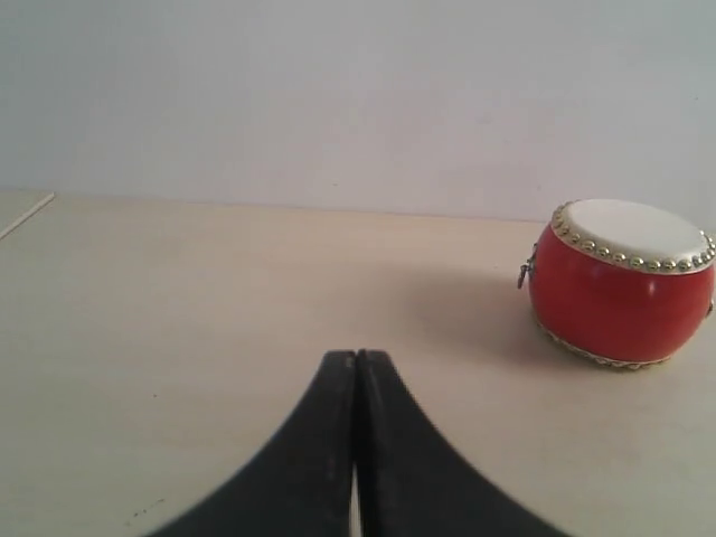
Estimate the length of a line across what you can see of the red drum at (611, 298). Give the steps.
Real size ~ 14.2 cm
Edges: (584, 355), (655, 208)
Size in the image = sqrt((655 - 584)**2 + (355 - 208)**2) = 163 px
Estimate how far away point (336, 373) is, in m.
0.102
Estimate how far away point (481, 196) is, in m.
0.702
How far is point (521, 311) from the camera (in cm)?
52.3
